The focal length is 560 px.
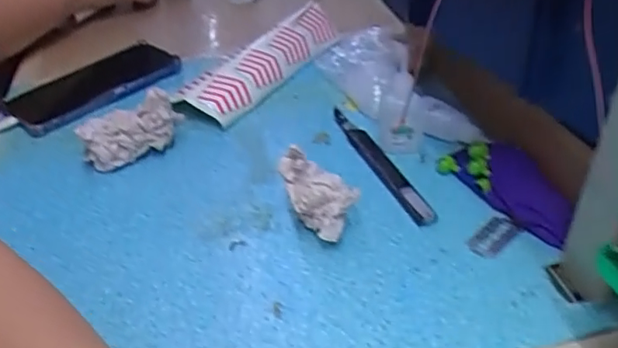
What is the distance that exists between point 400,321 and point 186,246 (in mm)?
154

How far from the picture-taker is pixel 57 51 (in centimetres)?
66.0

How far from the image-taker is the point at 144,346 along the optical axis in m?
0.329

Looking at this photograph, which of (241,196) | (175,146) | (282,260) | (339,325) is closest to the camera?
(339,325)

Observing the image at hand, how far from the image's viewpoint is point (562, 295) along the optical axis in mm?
338

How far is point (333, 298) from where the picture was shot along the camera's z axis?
0.346 m

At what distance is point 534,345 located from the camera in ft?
1.036

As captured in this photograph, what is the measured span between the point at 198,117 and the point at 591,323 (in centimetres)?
34.5

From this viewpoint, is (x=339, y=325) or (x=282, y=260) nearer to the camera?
(x=339, y=325)

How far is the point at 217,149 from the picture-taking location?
0.478m

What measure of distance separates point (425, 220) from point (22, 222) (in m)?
0.299

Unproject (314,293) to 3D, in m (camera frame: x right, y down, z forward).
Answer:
(0.003, 0.074, 0.350)

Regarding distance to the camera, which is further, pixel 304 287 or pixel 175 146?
pixel 175 146

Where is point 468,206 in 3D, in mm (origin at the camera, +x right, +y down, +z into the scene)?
(115, 23, 404)

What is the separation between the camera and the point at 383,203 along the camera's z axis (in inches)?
16.16

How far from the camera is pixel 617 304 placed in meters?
0.322

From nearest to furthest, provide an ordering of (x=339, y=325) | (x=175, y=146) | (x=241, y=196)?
(x=339, y=325)
(x=241, y=196)
(x=175, y=146)

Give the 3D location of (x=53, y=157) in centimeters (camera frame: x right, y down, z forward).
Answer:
(-21.9, -1.4, 48.0)

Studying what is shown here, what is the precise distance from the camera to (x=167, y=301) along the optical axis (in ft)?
1.158

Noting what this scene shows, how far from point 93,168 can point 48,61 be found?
0.273 metres

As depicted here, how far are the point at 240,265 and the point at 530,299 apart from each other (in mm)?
183

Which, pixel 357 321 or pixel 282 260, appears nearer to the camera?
pixel 357 321

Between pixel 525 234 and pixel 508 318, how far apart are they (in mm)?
70
